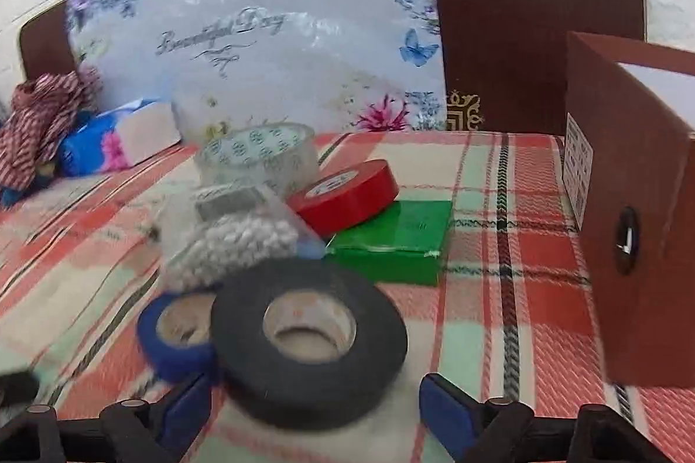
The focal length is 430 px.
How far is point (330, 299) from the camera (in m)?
0.175
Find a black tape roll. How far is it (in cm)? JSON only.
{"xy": [309, 338], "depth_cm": 16.7}
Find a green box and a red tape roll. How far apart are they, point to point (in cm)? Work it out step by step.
Green box: pixel (394, 240), depth ≈ 21.3 cm
Red tape roll: pixel (347, 193), depth ≈ 22.5 cm
Offset across the image ≈ 3.4 cm
Depth offset = 22.5 - 21.3 = 1.2 cm
Total distance = √(offset across the image² + depth offset²) = √(3.4² + 1.2²) = 3.6 cm
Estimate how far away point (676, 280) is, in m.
0.100
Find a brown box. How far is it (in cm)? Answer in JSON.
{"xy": [663, 228], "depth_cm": 9.7}
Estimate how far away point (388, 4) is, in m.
0.345
